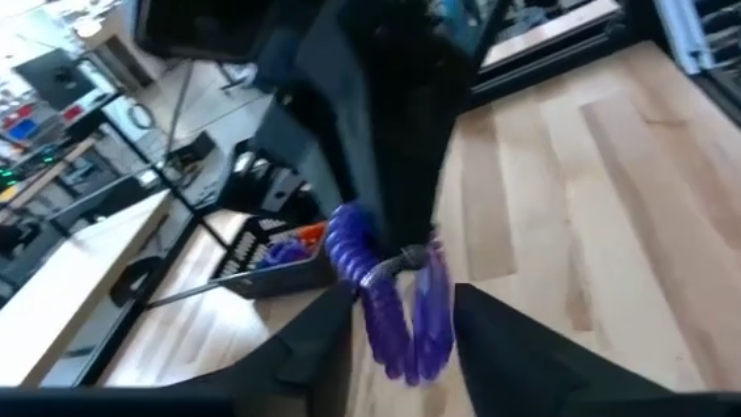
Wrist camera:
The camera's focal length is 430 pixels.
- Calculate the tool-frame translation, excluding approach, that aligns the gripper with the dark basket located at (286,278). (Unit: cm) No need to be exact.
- Left 9 centimetres and down 14 centimetres.
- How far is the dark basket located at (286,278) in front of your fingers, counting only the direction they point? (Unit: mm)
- 306 millimetres.
